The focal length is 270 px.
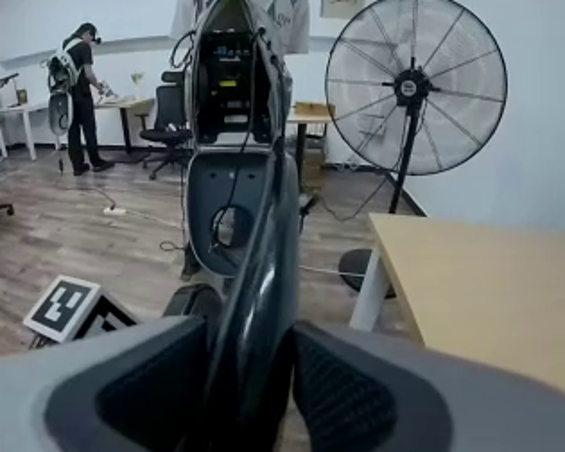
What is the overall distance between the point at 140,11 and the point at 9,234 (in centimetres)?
272.6

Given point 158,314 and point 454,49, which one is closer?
point 454,49

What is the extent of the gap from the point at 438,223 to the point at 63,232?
218.0 centimetres

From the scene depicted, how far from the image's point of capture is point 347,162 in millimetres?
3220

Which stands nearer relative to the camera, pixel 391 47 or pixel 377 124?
pixel 391 47

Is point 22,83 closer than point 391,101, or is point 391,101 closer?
point 391,101

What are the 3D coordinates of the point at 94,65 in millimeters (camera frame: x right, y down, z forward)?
(-2367, -2003, 2563)

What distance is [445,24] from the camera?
2.696 feet

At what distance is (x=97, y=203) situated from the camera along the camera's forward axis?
199.1 cm

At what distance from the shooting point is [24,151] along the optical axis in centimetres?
301.6

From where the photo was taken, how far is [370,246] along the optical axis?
6.152 feet

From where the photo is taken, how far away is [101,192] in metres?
2.171

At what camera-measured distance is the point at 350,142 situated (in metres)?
1.274

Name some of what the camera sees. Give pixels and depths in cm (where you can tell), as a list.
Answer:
- person (287, 4)
- standing fan (411, 110): 109.5 cm

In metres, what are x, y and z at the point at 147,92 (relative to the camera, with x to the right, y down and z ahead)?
(-1.629, -1.617, 2.793)

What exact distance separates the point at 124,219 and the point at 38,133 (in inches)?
121.33

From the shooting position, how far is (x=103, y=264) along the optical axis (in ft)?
4.670

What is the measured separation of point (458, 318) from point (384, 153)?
3.298 feet
